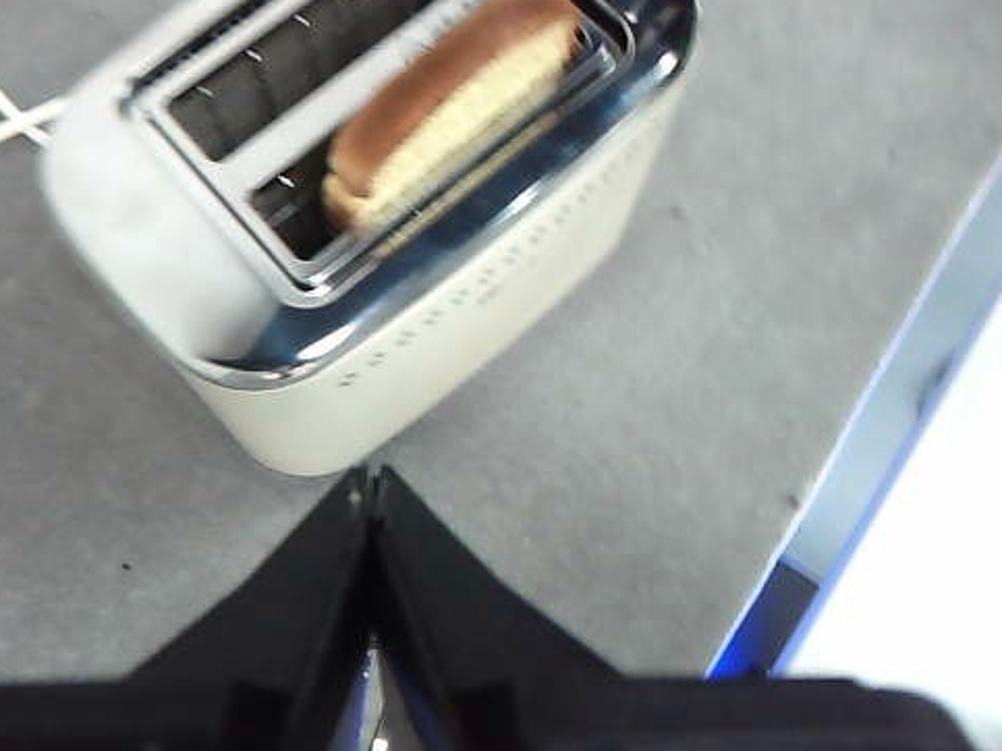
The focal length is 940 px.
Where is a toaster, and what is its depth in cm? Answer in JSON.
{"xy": [316, 335], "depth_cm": 32.0}
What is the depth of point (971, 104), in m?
0.541
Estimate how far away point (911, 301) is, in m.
0.501
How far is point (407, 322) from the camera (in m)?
0.341
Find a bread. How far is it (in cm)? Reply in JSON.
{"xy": [505, 57], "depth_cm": 31.3}
